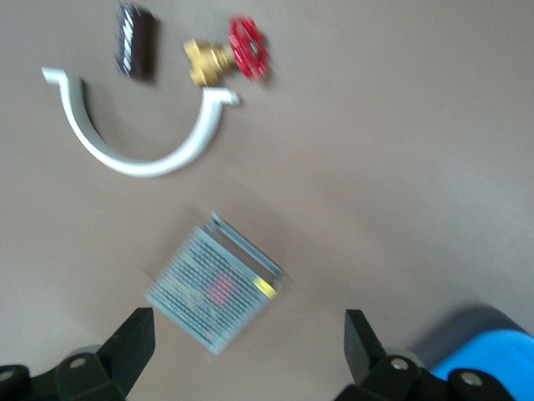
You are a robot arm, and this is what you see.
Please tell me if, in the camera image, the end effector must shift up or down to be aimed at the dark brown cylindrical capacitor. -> up
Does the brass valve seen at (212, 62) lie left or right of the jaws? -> left
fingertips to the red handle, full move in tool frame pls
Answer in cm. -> 1.0 to the left; 19.2 up; 12.4 forward
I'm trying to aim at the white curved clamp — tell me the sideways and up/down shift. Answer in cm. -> 19.4 to the left; 16.7 up
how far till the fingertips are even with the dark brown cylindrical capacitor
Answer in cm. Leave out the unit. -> 15.9
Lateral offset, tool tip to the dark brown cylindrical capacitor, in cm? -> 11.9 to the left
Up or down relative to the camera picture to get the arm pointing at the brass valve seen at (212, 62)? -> up
